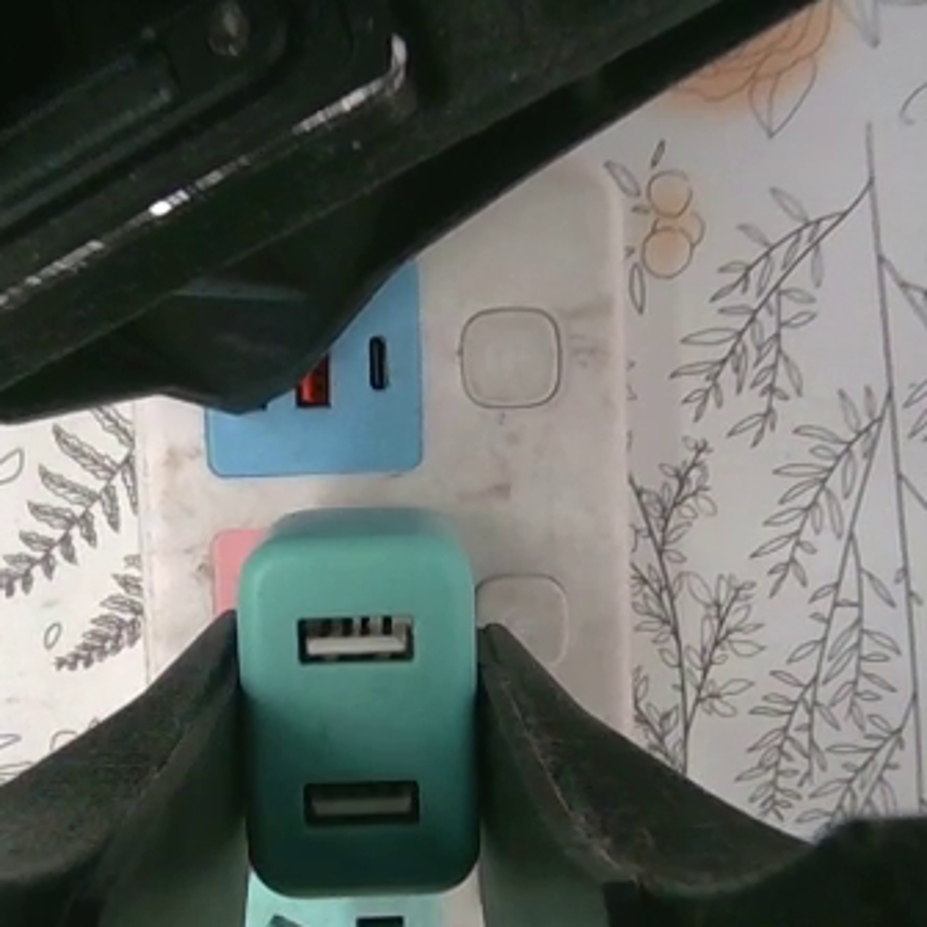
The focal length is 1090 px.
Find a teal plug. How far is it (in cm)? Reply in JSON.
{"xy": [357, 597], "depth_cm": 11.6}
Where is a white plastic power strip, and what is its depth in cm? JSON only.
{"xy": [522, 288], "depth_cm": 16.8}
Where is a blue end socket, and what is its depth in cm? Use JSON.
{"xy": [351, 423], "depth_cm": 16.9}
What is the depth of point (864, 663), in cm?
20.4
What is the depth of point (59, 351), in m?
0.096
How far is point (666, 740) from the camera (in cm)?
20.4
